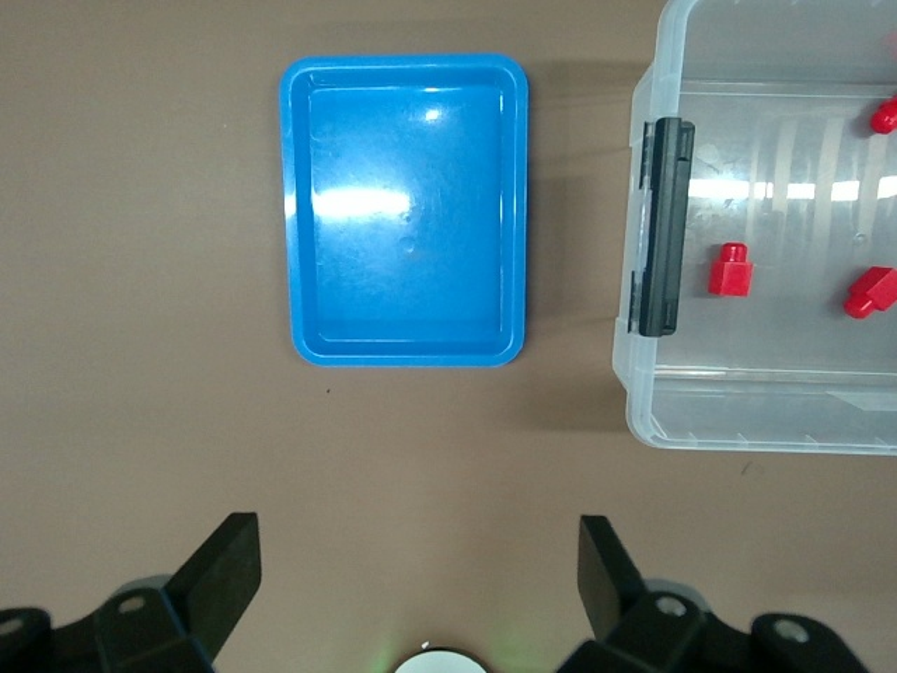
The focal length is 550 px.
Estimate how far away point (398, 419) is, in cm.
66.5
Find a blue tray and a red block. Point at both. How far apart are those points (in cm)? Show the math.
Blue tray: at (407, 146), depth ≈ 60.5 cm
Red block: at (733, 272), depth ≈ 58.4 cm
Gap across the image ≈ 38.2 cm
Depth gap = 60.5 - 58.4 = 2.1 cm
Total distance = sqrt(gap across the image^2 + depth gap^2) = sqrt(38.2^2 + 2.1^2) = 38.3 cm
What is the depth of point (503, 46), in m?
0.584
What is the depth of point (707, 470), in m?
0.666
